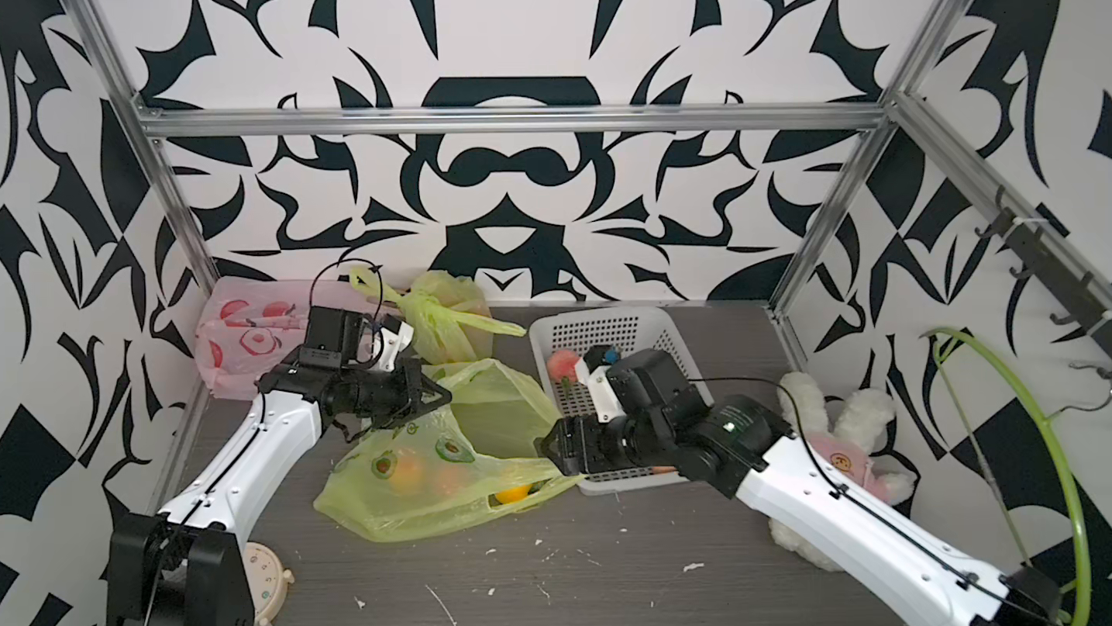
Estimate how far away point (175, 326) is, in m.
1.100
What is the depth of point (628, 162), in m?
1.028
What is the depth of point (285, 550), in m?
0.898
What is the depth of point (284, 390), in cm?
60.3
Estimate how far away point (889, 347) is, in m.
0.950
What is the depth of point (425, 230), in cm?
113.7
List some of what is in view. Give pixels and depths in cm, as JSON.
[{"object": "aluminium frame bar", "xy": [417, 120], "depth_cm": 95.9}]
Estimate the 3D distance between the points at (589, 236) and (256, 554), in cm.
81.1
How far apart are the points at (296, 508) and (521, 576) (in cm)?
36.5
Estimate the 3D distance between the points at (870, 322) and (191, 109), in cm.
118.0
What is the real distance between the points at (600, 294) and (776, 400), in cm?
41.6
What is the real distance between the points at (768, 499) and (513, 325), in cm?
54.8
